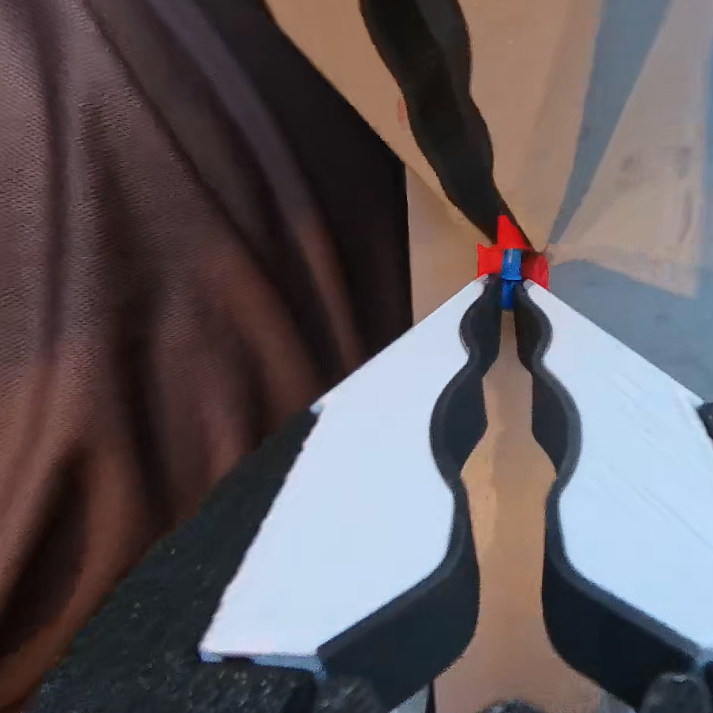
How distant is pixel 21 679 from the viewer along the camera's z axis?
228mm

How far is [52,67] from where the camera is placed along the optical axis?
0.710 feet

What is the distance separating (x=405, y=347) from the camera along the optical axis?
0.111 meters

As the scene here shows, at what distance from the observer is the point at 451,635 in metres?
0.072

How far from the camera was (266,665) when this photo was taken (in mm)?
67

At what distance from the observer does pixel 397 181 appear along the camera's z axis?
0.922 ft

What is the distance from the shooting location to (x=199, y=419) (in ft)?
0.749

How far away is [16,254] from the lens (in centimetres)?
21.0
